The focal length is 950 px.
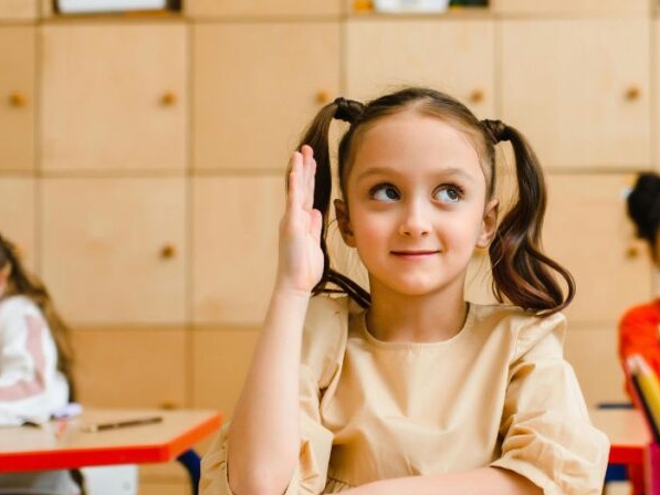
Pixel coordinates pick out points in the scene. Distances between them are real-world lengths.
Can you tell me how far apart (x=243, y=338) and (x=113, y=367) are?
1.36ft

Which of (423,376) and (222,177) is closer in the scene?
(423,376)

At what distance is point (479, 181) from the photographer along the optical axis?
1.18 m

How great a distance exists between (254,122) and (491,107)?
2.37 feet

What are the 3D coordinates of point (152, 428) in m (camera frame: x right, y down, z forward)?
(-0.33, 0.34, 1.79)

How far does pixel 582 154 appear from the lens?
2797 mm

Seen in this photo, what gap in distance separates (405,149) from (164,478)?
204 centimetres

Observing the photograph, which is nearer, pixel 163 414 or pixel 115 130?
pixel 163 414

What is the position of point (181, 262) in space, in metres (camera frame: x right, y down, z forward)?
(-0.45, 0.05, 2.92)

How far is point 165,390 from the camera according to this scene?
292 centimetres

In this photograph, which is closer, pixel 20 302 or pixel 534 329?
pixel 534 329

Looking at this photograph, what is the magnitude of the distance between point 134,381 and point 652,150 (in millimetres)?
1720

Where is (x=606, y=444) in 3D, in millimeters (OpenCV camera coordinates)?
(305, 218, 1025)

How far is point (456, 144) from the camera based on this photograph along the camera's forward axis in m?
1.16

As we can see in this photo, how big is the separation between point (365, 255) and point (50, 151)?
2062 millimetres

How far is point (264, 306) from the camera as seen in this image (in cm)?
285

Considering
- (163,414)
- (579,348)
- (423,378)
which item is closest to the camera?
(423,378)

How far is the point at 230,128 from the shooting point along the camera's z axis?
2924mm

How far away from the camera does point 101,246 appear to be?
2.95 metres

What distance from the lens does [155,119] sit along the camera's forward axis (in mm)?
2952

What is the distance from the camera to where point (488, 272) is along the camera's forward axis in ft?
4.66

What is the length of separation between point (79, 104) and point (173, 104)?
0.29 meters

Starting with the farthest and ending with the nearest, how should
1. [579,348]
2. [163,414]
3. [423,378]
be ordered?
[579,348] > [163,414] > [423,378]
